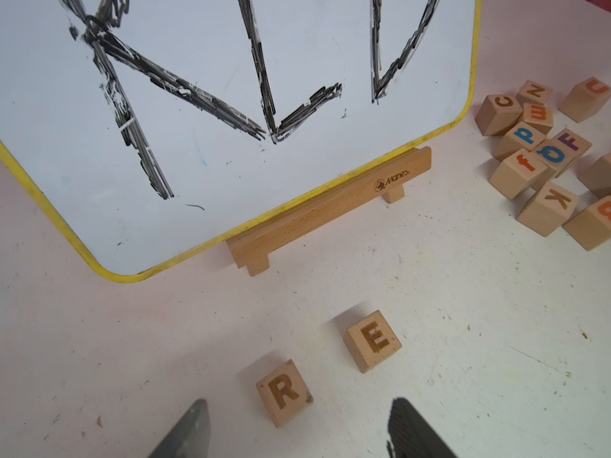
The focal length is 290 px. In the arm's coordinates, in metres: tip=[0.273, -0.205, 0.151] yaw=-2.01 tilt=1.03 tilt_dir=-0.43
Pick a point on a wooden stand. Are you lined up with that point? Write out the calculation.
Wooden stand: pixel (284, 228)
Spot straight below the gripper: (302, 432)
Offset right in the image ≈ -0.013 m
Offset up in the image ≈ 0.126 m
Image right, in the arm's axes = (cos(yaw), sin(yaw)) = (cos(-2.01), sin(-2.01)) = (-0.425, -0.905)
Image up, in the arm's axes = (-sin(yaw), cos(yaw)) = (0.905, -0.425)
Move = offset right * image right + offset up * image up = -0.013 * (-0.425, -0.905) + 0.126 * (0.905, -0.425) = (0.120, -0.042) m
Goal = tip + move = (0.273, -0.205) + (0.120, -0.042) = (0.393, -0.247) m
Length of the move = sqrt(0.120^2 + (-0.042)^2) = 0.127 m
Lined up (within 0.02 m)? 0.127 >= 0.02, so no
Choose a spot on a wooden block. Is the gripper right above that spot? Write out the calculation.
Wooden block: pixel (281, 388)
Spot straight below the gripper: (302, 432)
Offset right in the image ≈ -0.013 m
Offset up in the image ≈ 0.024 m
Image right, in the arm's axes = (cos(yaw), sin(yaw)) = (cos(-2.01), sin(-2.01)) = (-0.425, -0.905)
Image up, in the arm's axes = (-sin(yaw), cos(yaw)) = (0.905, -0.425)
Move = offset right * image right + offset up * image up = -0.013 * (-0.425, -0.905) + 0.024 * (0.905, -0.425) = (0.027, 0.002) m
Goal = tip + move = (0.273, -0.205) + (0.027, 0.002) = (0.300, -0.203) m
Length of the move = sqrt(0.027^2 + 0.002^2) = 0.027 m
Lined up (within 0.02 m)? 0.027 >= 0.02, so no
